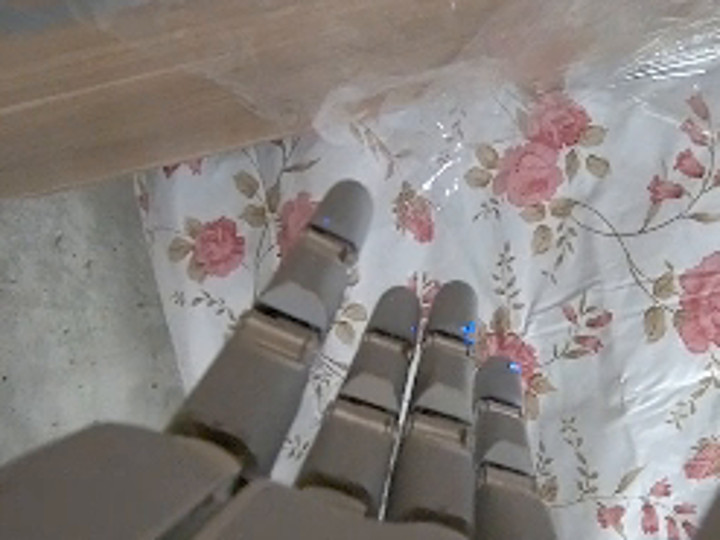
- Can you tell me whether the spot at (x=118, y=328) or the spot at (x=479, y=208) is closer to the camera?
- the spot at (x=479, y=208)
- Can you tell me whether the spot at (x=447, y=42) or the spot at (x=13, y=255) is closer to the camera?
- the spot at (x=447, y=42)
- Can you tell me whether the spot at (x=599, y=529) or the spot at (x=42, y=194) is closer to the camera?
- the spot at (x=599, y=529)
- Quick one: depth of the spot at (x=48, y=299)?
- 674 mm
- The spot at (x=13, y=255) to the spot at (x=118, y=328), how far?
- 131 mm
- Straight-line distance, the spot at (x=42, y=194) to the spot at (x=479, y=208)?
- 377 mm
- Give an estimate of the distance between the spot at (x=447, y=42) and the spot at (x=599, y=529).
- 405 mm
